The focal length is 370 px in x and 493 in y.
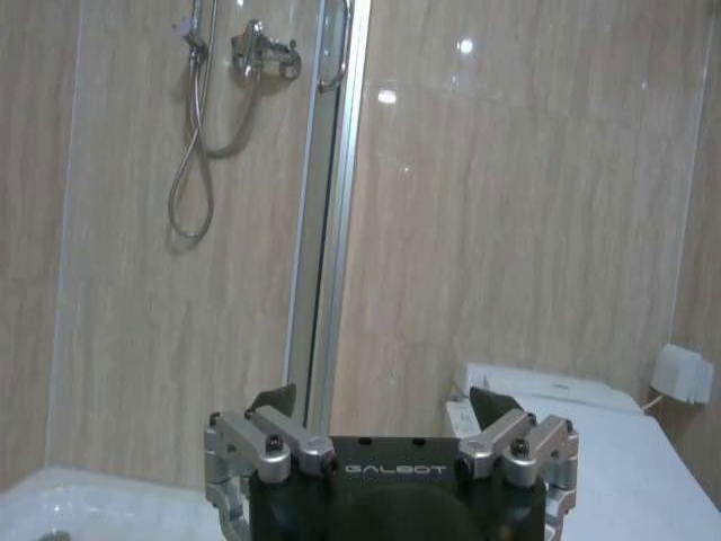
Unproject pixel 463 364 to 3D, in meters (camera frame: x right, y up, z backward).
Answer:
(0.274, -0.201, -1.037)

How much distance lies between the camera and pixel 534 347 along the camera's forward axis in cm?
114.4

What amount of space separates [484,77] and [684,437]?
996 mm

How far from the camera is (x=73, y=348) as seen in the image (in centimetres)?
107.3

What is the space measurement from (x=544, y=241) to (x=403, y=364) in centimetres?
52.5

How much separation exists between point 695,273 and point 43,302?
6.225ft

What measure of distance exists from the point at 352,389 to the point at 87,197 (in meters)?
0.893

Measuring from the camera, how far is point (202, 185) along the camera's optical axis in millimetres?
1093

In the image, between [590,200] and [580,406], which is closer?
[580,406]

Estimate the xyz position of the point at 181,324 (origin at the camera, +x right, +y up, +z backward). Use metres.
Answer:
(-0.552, -0.122, -1.089)

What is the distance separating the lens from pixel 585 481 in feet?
2.204

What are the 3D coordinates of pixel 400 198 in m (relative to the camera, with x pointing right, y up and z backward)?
(0.104, 0.163, -1.131)

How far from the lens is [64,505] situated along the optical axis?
1008 mm

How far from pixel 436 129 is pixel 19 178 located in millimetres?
1134

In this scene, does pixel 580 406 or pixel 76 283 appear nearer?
pixel 580 406

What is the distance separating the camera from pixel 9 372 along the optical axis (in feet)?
3.111

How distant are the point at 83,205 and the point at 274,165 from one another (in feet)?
1.853

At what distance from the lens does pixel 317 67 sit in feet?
2.367

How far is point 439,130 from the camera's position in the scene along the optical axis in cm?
113.6

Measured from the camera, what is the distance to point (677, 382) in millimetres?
1025
